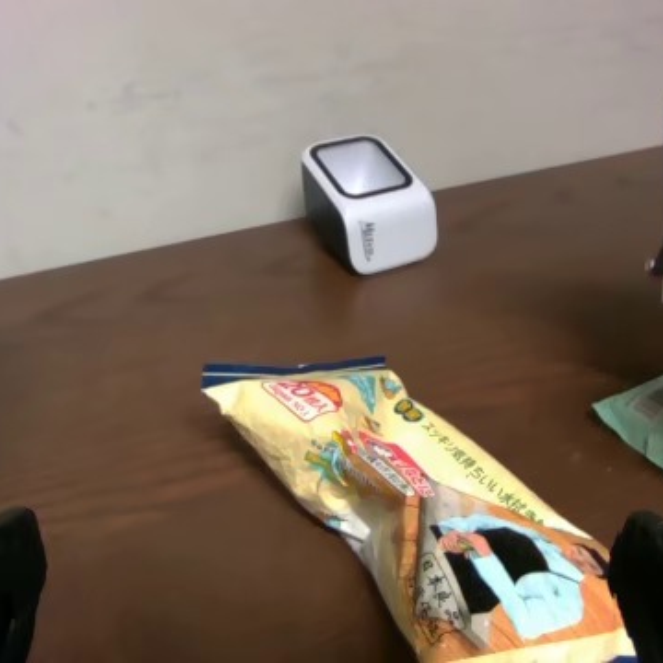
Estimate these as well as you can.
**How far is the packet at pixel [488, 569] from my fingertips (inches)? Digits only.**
5.1

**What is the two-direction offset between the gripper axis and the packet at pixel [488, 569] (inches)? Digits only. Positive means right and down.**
(2.2, 3.5)

